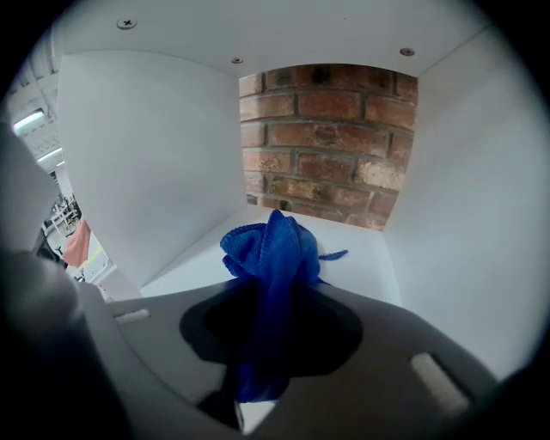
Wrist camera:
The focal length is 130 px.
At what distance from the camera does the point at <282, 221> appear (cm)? 12cm
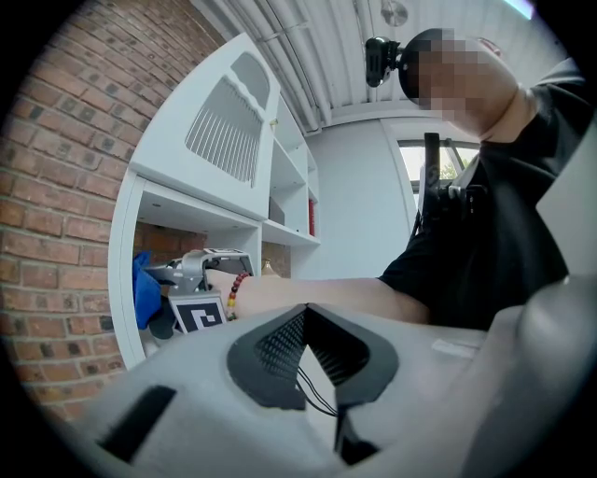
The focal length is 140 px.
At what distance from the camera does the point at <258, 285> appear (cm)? 17cm
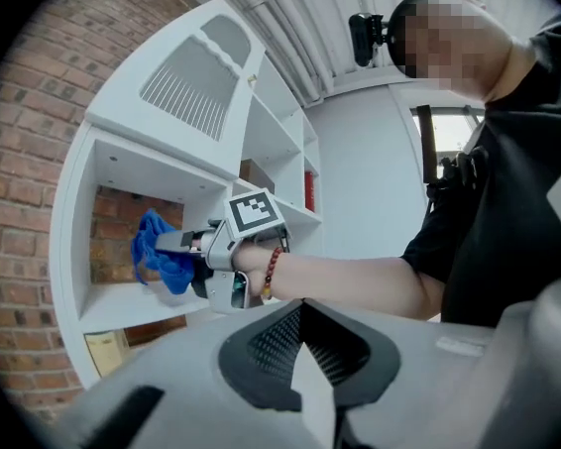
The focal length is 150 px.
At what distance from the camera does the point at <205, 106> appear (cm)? 26cm
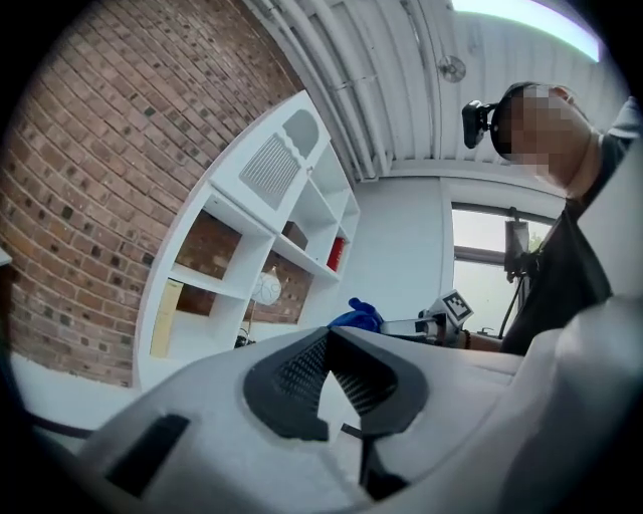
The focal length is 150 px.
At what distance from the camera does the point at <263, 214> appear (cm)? 49cm
